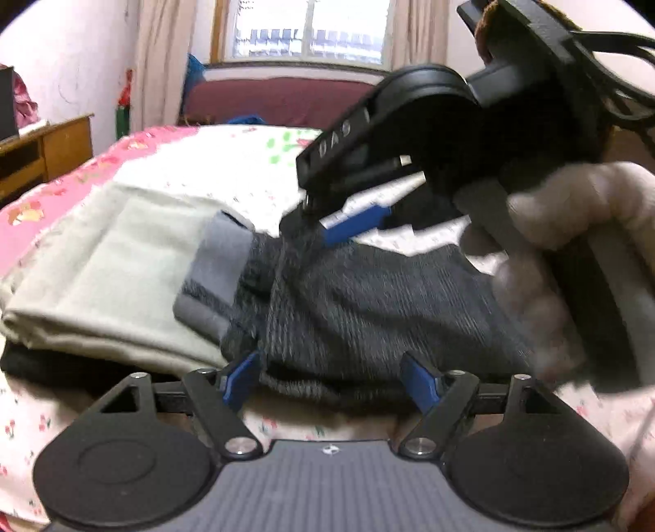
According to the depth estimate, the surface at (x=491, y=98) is 7.1 cm from the camera.
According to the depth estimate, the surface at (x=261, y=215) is 46.3 cm from the camera.
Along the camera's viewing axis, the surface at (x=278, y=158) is 77.2 cm out.
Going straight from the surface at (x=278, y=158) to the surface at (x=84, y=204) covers 59.9 cm.
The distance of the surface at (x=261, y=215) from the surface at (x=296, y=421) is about 34.4 cm.
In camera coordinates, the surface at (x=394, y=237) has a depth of 46.1 cm.
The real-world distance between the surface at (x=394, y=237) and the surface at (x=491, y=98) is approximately 39.3 cm.
